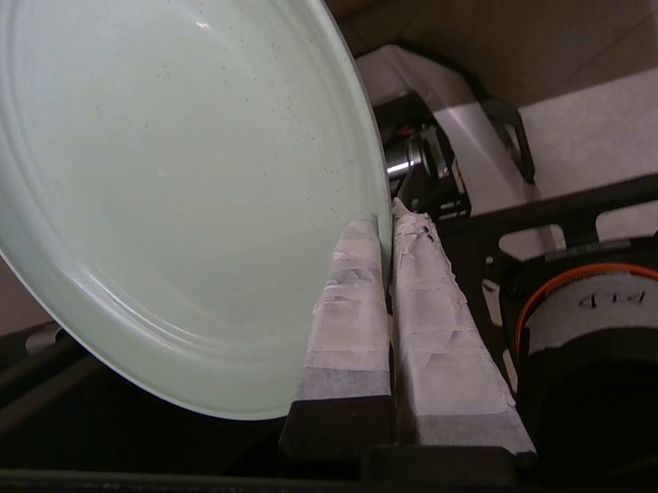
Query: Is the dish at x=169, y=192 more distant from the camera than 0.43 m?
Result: No.
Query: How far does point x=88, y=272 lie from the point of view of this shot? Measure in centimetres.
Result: 22.0 cm.
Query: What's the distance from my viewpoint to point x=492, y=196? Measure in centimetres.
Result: 87.7 cm.
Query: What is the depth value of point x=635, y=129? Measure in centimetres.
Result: 91.7 cm.
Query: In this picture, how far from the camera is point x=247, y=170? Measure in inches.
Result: 6.9 in.
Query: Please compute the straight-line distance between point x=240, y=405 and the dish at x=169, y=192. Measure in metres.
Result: 0.098 m.
